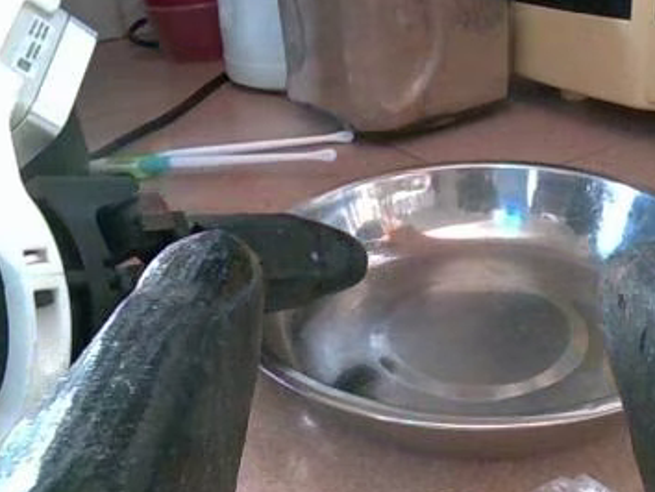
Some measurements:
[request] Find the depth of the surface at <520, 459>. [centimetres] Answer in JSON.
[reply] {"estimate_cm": 20.0}
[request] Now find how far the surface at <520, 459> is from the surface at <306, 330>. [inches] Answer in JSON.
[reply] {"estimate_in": 3.6}
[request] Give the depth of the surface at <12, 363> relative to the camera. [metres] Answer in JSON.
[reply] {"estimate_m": 0.166}
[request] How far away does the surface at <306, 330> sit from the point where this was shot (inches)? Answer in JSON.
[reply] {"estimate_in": 10.3}
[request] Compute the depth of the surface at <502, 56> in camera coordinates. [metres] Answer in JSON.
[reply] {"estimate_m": 0.421}
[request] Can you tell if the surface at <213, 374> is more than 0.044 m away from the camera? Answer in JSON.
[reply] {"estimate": true}
